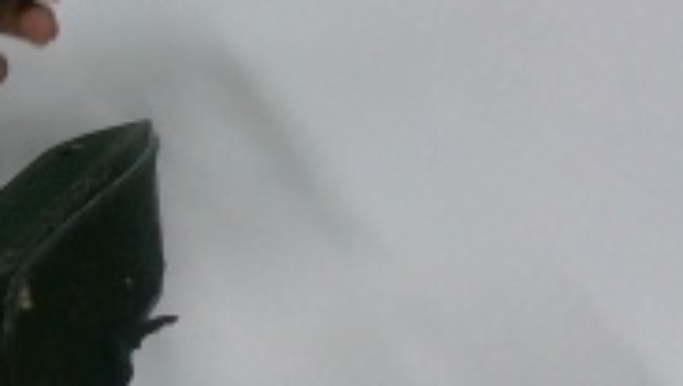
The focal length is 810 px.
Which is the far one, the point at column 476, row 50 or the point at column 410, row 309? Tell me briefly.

The point at column 476, row 50.

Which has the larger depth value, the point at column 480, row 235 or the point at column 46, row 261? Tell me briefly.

The point at column 480, row 235.

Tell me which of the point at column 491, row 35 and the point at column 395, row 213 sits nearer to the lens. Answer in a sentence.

It looks like the point at column 395, row 213 is nearer.

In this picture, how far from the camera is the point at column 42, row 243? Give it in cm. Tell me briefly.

Roughly 6.9 cm.

